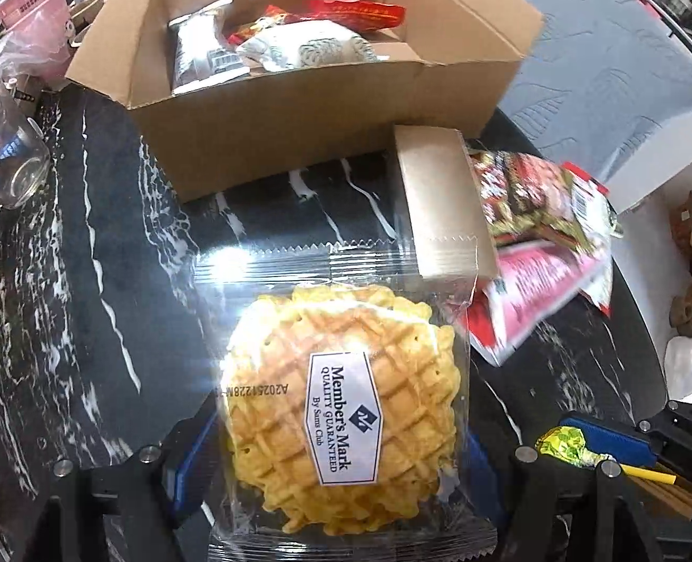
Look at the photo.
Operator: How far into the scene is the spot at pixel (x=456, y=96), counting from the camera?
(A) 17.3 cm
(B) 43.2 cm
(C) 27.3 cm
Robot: A
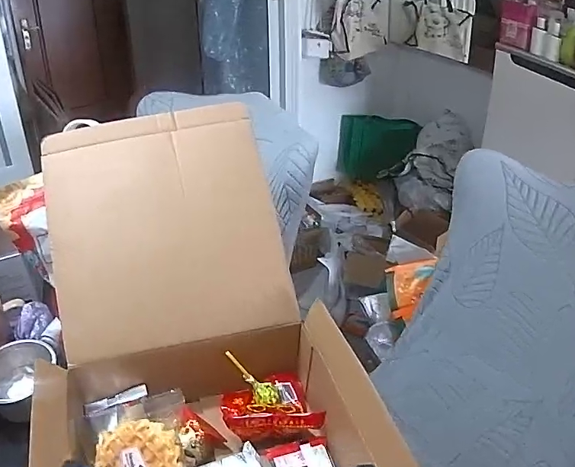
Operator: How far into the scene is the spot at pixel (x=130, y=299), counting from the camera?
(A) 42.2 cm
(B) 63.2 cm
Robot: A
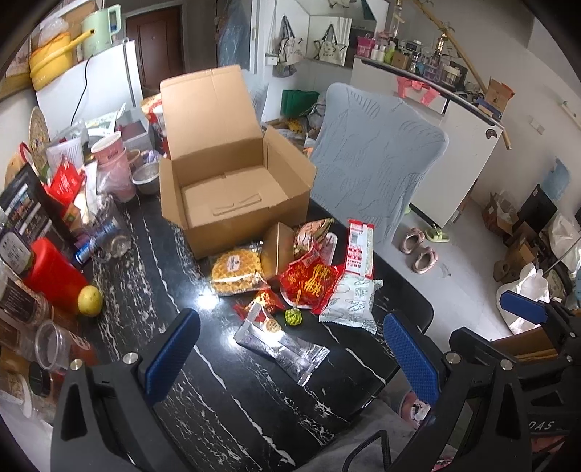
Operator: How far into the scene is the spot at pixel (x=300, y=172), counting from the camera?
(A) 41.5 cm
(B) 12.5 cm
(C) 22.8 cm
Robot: A
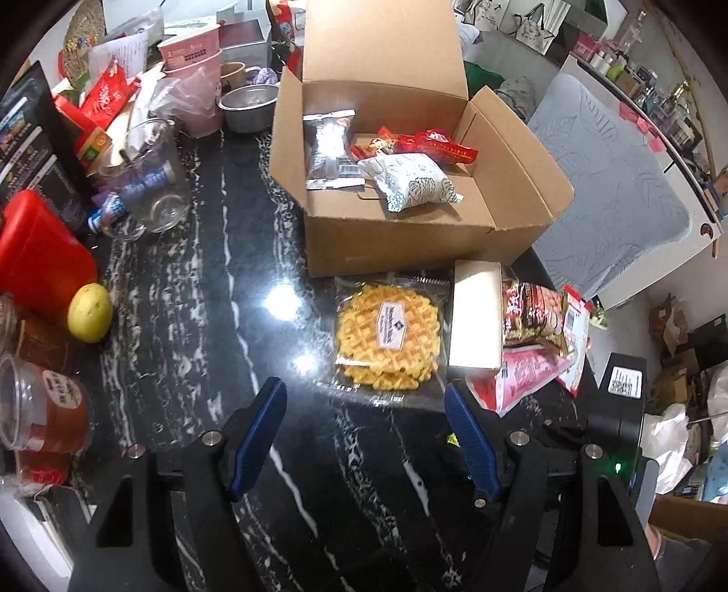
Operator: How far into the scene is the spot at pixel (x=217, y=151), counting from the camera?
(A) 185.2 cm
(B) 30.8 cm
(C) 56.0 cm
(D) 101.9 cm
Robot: B
